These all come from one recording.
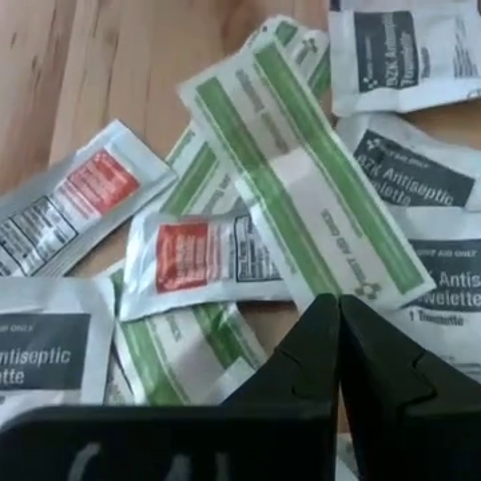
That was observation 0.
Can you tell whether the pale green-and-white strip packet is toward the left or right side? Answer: Right
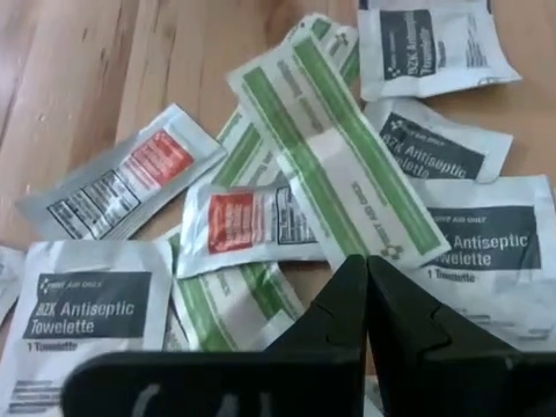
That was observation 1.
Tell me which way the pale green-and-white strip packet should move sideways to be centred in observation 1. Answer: Left
